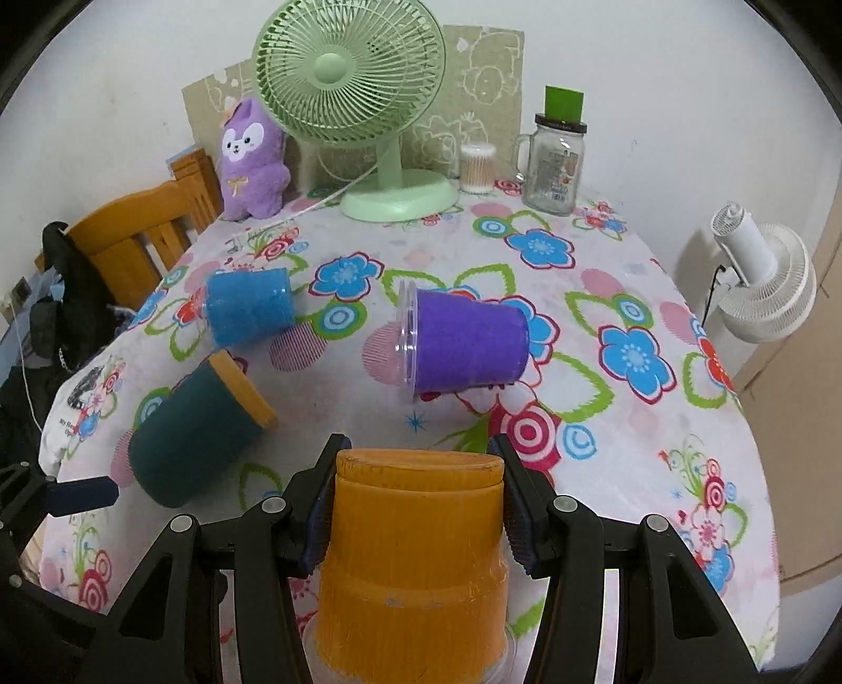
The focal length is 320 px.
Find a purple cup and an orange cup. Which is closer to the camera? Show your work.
Purple cup: at (457, 343), depth ≈ 18.8 cm
Orange cup: at (413, 585), depth ≈ 7.1 cm
Compare the depths: 7.1 < 18.8
Closer: orange cup
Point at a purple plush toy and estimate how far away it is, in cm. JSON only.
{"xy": [256, 177], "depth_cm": 41.4}
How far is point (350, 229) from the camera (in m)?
0.404
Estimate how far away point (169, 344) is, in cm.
29.0
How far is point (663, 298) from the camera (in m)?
0.294
